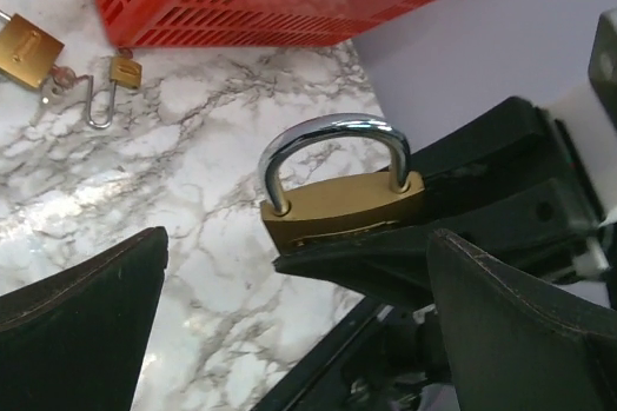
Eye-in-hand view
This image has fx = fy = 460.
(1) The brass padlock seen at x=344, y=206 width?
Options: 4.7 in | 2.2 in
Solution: 2.2 in
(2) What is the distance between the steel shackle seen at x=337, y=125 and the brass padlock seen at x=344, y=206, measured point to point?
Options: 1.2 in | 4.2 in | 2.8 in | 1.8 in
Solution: 1.8 in
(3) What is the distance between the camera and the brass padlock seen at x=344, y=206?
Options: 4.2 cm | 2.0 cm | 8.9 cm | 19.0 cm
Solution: 19.0 cm
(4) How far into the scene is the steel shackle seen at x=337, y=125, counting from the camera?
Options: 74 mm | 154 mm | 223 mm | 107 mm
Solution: 154 mm
